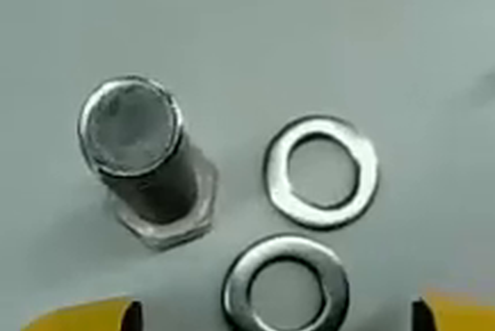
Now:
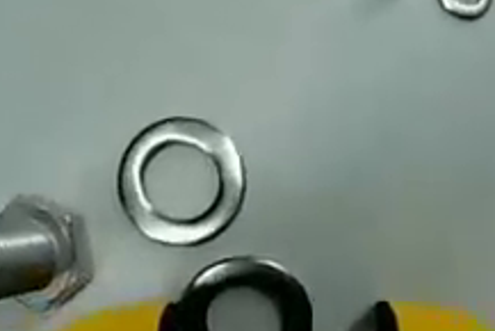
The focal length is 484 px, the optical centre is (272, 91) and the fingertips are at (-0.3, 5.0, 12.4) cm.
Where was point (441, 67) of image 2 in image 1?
out of view
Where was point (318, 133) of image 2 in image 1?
[439, 172]
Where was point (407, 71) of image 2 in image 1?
out of view
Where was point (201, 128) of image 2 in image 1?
[353, 135]
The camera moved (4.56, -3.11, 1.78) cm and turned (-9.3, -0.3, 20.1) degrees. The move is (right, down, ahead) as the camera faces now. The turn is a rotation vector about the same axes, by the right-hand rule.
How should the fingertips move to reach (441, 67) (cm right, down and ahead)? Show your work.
Match in image 1: out of view, so can't triangulate
Depth ~ 14.3 cm
Right of the camera ~ 5.2 cm
Down from the camera ~ -0.7 cm
Offset = (right, down, depth) - fingertips = (5.2, -0.7, 14.3) - (-0.3, 5.0, 12.4) = (5.5, -5.7, 1.9) cm
Between the fingers? no
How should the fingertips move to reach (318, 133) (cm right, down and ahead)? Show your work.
Match in image 1: (439, 172)
Lens distortion: too large to triangulate
Depth ~ 13.8 cm
Right of the camera = (x - centre x) * depth / focal length = (318 - 272) * 13.8 / 484 = 1.3 cm
Down from the camera = (y - centre y) * depth / focal length = (133 - 91) * 13.8 / 484 = 1.2 cm
Offset = (right, down, depth) - fingertips = (1.3, 1.2, 13.8) - (-0.3, 5.0, 12.4) = (1.6, -3.8, 1.4) cm
Between the fingers? no
